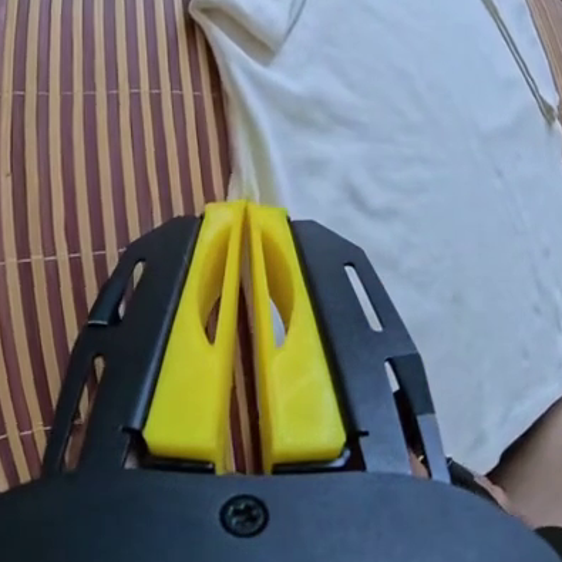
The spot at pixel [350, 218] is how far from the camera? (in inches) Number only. 11.9
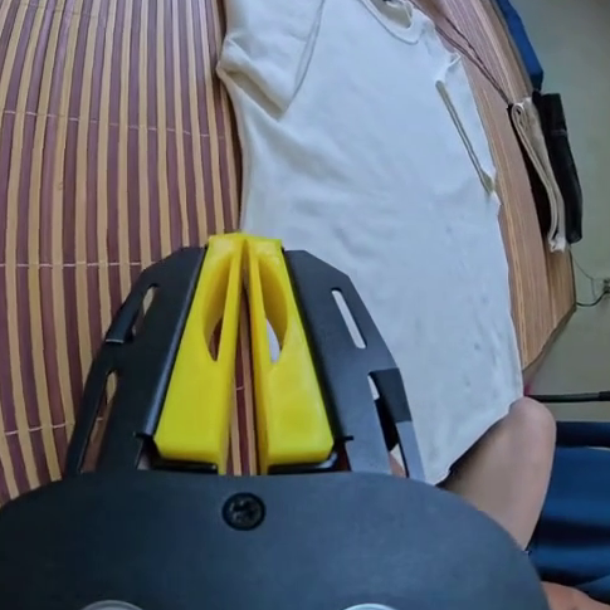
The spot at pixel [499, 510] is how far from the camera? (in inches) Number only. 26.3
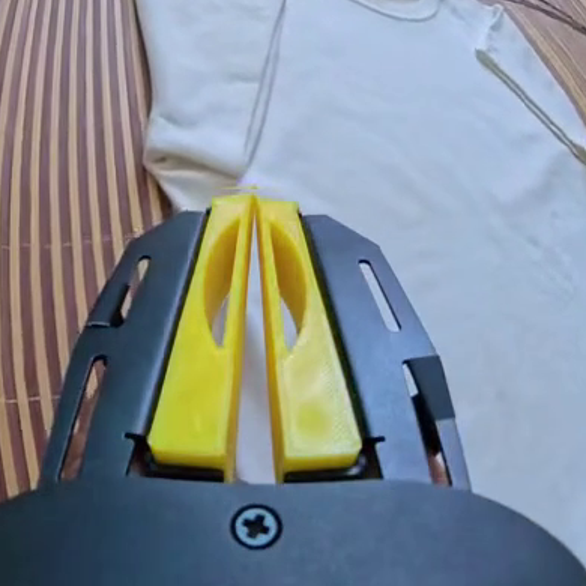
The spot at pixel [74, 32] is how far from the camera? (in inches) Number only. 11.8
